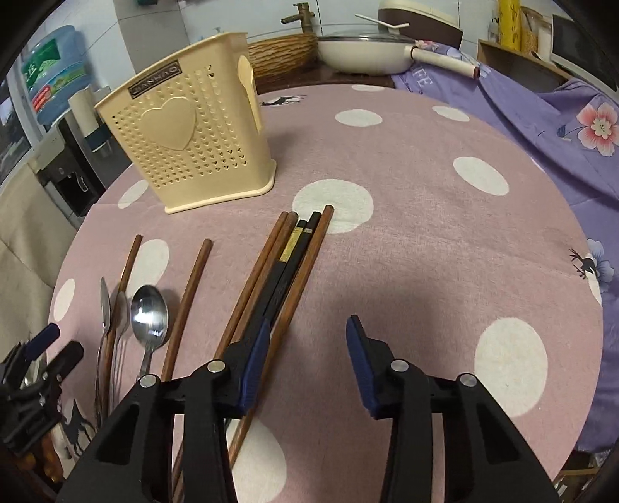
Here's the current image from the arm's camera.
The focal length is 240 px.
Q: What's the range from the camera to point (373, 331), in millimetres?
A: Approximately 133 millimetres.
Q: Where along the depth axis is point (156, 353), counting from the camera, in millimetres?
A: Approximately 141 millimetres.
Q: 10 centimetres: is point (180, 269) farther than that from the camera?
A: Yes.
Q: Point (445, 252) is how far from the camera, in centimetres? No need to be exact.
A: Approximately 16 centimetres.
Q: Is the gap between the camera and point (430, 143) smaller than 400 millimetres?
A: Yes.
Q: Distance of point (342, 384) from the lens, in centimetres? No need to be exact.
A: Approximately 12 centimetres.
